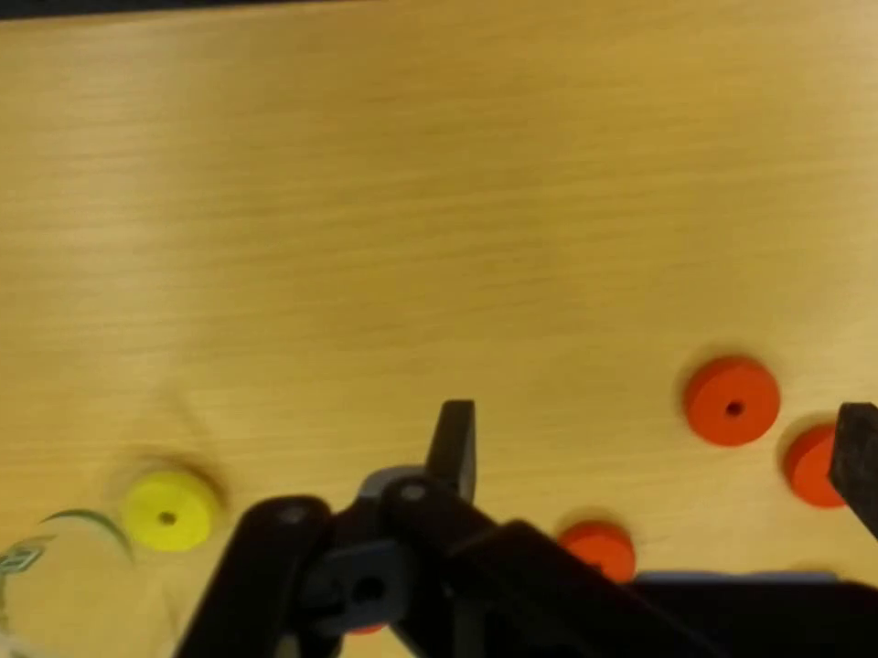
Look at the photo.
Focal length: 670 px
The z-distance from the camera to the yellow disc at pixel (167, 504) is 11 in.
In this image, the depth of the orange disc at pixel (733, 391) is roughly 10 in.
